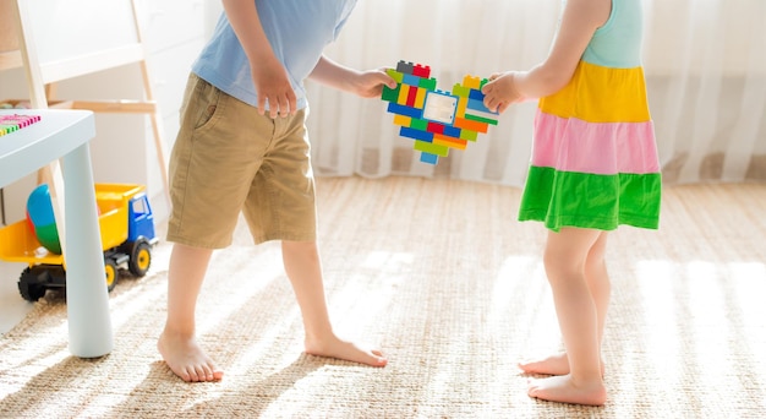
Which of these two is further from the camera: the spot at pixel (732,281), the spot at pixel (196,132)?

the spot at pixel (732,281)

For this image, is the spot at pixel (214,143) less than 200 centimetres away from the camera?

no

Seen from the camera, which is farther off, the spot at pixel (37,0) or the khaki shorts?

the spot at pixel (37,0)

